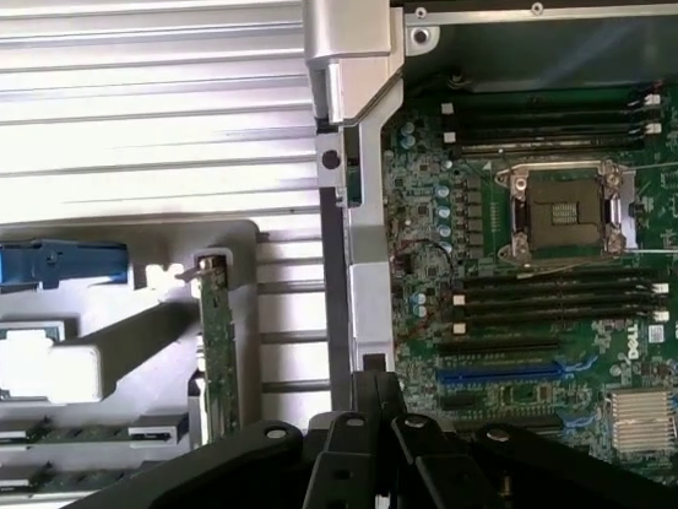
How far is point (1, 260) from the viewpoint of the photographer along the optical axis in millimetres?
208

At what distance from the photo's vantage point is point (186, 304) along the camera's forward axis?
371 mm

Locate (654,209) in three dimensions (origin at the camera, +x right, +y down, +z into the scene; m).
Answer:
(0.236, -0.034, 0.359)

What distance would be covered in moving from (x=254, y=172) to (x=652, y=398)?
1.141 ft

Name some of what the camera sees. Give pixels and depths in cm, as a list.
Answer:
- ram (81, 431): 36.7 cm

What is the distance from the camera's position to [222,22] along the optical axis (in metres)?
0.37

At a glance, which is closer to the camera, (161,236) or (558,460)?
(558,460)

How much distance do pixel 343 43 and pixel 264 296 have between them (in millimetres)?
221

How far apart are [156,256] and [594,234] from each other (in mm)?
330

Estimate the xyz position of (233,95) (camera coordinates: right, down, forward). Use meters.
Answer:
(-0.082, -0.124, 0.372)

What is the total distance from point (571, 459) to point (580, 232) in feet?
0.98

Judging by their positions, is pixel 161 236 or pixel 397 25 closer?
pixel 397 25

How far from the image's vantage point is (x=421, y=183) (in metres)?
0.36

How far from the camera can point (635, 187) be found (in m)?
0.36

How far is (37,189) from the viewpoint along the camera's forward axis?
37.4 cm

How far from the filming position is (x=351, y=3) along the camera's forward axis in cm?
20.4

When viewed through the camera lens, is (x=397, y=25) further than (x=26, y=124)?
No

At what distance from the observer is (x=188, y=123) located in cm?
37.3
